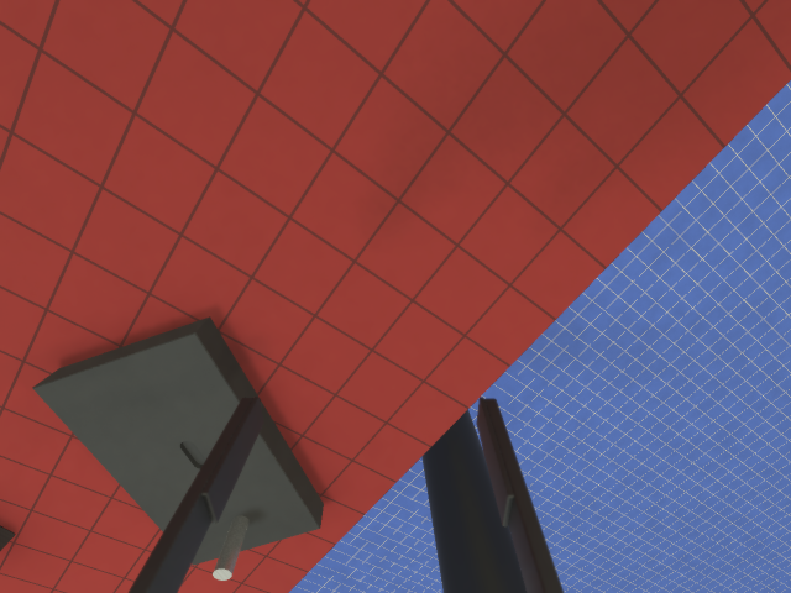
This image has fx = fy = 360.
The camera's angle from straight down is 23°.
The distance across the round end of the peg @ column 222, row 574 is 1.0 centimetres.
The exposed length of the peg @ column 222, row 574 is 3.2 centimetres.
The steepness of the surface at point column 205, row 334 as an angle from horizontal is 90°.
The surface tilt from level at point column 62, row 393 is 0°.
